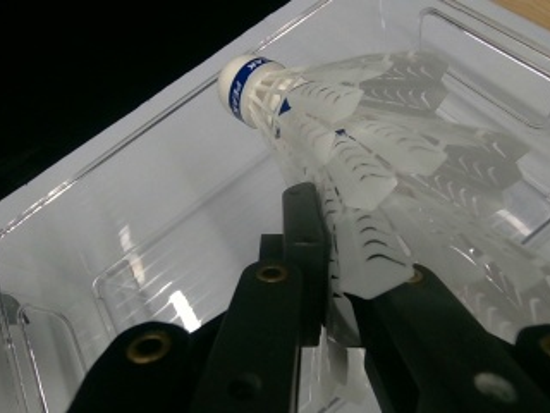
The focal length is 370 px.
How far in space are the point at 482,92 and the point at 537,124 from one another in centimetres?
3.9

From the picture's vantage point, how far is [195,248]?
0.798 feet

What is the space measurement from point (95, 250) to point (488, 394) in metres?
0.27

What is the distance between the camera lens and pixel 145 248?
0.25m

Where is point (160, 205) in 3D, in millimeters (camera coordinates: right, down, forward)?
(-81, -1, 267)

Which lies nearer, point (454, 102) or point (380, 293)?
point (380, 293)

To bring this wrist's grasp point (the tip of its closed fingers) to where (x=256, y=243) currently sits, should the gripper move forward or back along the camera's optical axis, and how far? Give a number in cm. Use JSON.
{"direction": "forward", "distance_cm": 12.0}

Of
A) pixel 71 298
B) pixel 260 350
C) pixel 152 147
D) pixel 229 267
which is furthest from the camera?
pixel 152 147

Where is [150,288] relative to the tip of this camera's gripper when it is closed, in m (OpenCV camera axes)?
(-0.092, 0.043, 0.128)

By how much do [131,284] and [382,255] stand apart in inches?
8.22

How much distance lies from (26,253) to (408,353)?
12.01 inches

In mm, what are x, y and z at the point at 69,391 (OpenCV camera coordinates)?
(-123, 111, 225)

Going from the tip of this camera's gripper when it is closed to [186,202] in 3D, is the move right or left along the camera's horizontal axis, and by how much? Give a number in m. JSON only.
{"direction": "left", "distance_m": 0.074}

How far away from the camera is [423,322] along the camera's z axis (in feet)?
0.20

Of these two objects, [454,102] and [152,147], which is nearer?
[454,102]

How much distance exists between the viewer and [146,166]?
0.943 feet

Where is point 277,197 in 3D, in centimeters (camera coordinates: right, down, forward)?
(0.2, -0.6, 24.3)

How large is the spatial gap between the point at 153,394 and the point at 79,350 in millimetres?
223

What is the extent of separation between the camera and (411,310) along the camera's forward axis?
0.06 meters

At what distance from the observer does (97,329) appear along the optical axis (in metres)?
0.24

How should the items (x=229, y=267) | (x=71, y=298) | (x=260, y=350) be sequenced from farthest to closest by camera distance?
1. (x=71, y=298)
2. (x=229, y=267)
3. (x=260, y=350)

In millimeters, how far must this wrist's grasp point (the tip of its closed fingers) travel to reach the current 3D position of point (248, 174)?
152

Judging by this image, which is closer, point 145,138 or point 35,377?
point 35,377

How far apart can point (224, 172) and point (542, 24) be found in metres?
0.24

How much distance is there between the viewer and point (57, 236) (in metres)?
0.28

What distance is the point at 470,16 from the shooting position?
0.852ft

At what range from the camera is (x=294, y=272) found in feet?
0.24
